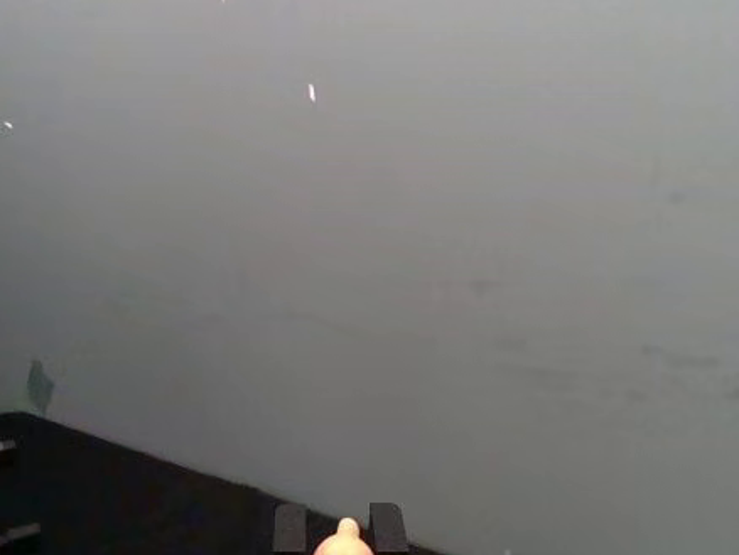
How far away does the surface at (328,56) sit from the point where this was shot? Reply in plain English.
It's 48.7 cm away.
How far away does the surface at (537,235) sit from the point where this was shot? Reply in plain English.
It's 43.5 cm away.
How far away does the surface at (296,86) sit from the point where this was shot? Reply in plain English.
It's 50.8 cm away.
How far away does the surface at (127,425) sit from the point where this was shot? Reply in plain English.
It's 72.2 cm away.
